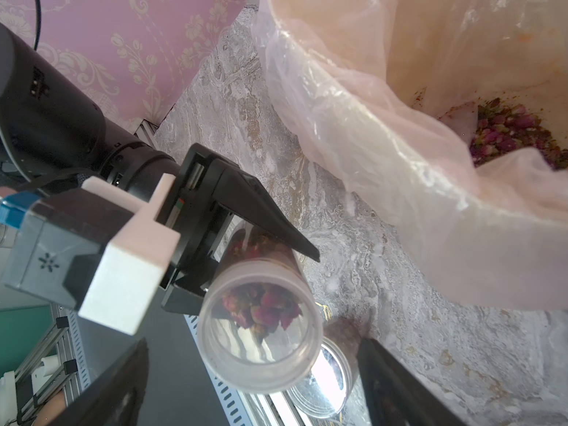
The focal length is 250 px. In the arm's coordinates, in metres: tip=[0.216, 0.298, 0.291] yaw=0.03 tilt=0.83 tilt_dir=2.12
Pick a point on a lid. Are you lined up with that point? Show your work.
Lid: at (320, 394)
Going straight down, the gripper lands at: (269, 345)
Offset right in the picture ~ -0.021 m, ignoring height (the point only appears right of the landing spot because of the viewpoint)
Offset up in the picture ~ -0.073 m
Picture right, in the arm's axes = (cos(yaw), sin(yaw)) = (cos(0.03), sin(0.03)) = (1.000, 0.030)
Picture up, in the arm's axes = (-sin(yaw), cos(yaw)) = (-0.030, 1.000)
Move = offset right * picture right + offset up * picture up = -0.021 * (1.000, 0.030) + (-0.073) * (-0.030, 1.000) = (-0.019, -0.074) m
Target = tip + move = (0.216, 0.298) + (-0.019, -0.074) = (0.197, 0.224) m
Length of the move = sqrt((-0.019)**2 + (-0.074)**2) = 0.076 m
Lined up (within 0.02 m)? 0.076 >= 0.02, so no
